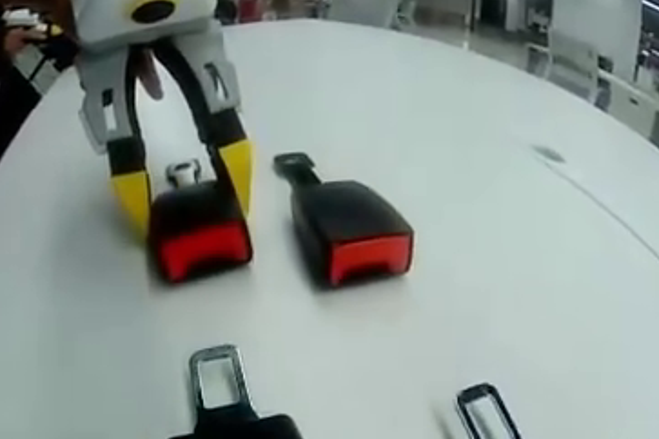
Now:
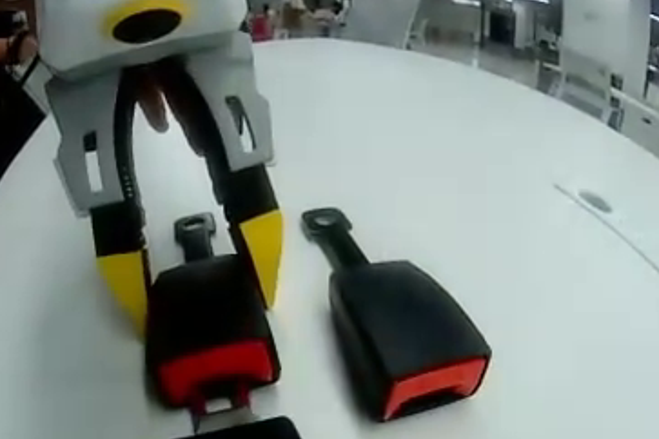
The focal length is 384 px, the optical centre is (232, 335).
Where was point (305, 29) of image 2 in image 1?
[294, 11]
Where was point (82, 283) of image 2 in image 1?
[91, 212]
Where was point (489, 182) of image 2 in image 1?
[444, 137]
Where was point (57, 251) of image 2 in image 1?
[68, 193]
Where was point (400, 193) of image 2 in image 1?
[360, 143]
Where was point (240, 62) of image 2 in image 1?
[214, 40]
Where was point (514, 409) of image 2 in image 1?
[446, 291]
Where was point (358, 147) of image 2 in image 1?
[329, 110]
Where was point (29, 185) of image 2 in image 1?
[40, 146]
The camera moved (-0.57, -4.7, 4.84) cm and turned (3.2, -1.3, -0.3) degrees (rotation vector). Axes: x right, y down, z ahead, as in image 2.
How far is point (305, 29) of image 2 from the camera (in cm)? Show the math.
Same point in image 1: (294, 11)
Lens distortion: too large to triangulate
Estimated depth ≈ 284.3 cm
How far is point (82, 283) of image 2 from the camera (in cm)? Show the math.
Same point in image 1: (91, 212)
Lens distortion: too large to triangulate
Estimated depth ≈ 23.6 cm
